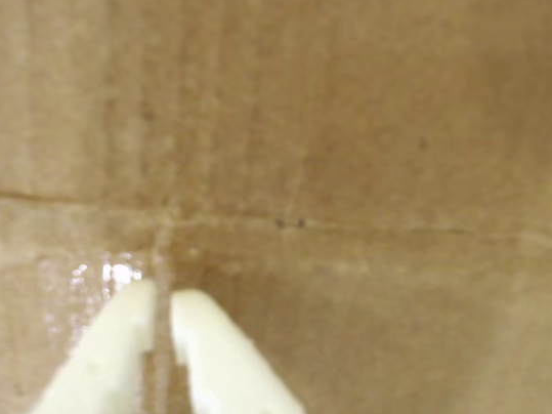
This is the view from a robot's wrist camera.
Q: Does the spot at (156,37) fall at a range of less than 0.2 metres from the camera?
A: yes
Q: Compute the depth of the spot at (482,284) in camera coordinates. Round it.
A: around 0.11 metres
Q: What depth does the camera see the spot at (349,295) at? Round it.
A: around 0.11 metres
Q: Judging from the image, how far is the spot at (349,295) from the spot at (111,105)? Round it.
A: around 0.04 metres
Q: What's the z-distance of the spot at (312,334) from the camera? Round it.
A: around 0.11 metres
